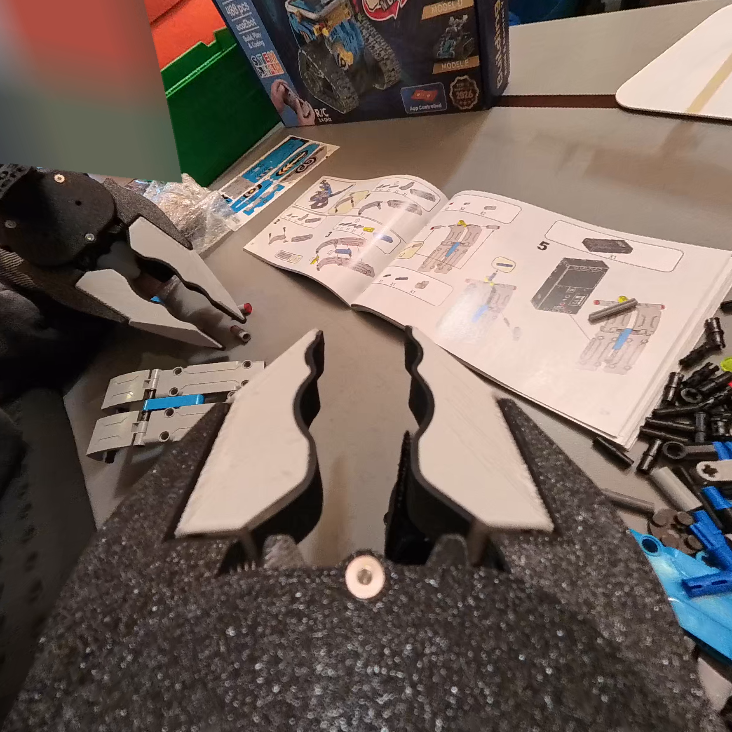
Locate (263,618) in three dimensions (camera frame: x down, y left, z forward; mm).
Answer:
(36, 14, 47)

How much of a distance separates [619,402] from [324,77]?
1.542ft

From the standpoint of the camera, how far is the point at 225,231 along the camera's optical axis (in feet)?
1.28

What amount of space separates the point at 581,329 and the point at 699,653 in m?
0.13

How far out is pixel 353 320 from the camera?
248 millimetres

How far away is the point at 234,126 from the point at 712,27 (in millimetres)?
529

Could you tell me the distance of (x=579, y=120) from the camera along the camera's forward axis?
0.28 meters

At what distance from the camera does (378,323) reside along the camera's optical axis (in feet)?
0.78

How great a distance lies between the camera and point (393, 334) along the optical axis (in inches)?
8.96

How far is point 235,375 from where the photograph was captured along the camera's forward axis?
0.24m

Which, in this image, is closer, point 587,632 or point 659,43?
point 587,632

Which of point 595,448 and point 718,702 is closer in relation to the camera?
point 718,702

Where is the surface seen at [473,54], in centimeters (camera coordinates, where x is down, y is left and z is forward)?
(-28.7, -9.9, 30.1)

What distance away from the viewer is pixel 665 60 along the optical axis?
274 millimetres

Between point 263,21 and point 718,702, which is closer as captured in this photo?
point 718,702

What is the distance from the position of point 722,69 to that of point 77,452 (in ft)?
1.91

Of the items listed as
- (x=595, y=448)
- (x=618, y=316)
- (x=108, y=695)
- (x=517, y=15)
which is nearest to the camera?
(x=108, y=695)

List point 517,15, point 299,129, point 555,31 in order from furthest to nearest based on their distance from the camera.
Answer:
point 517,15
point 299,129
point 555,31

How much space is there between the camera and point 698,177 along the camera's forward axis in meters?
0.21

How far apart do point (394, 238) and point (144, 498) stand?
0.24 m

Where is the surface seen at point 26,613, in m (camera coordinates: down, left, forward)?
(0.136, 0.187, 0.186)

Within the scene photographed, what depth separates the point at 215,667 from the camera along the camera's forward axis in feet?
0.14

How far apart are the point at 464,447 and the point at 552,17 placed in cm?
205.3
